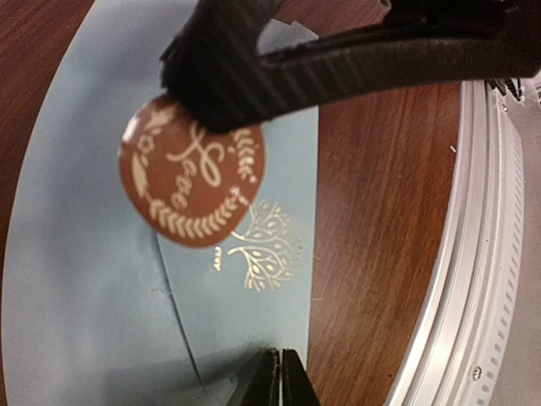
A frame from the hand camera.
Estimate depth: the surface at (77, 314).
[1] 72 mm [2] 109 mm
[1] 72 mm

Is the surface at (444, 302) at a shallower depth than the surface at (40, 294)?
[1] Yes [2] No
[2] No

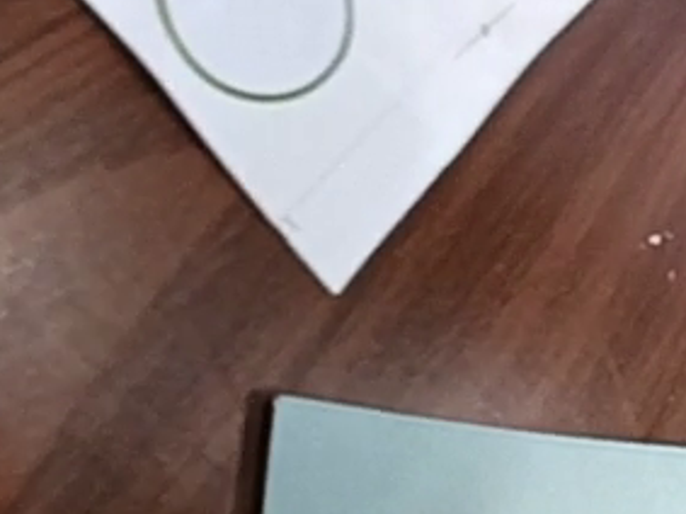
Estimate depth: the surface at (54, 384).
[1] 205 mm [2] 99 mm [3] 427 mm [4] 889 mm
[2] 99 mm

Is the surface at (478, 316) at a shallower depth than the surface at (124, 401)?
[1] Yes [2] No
[2] No

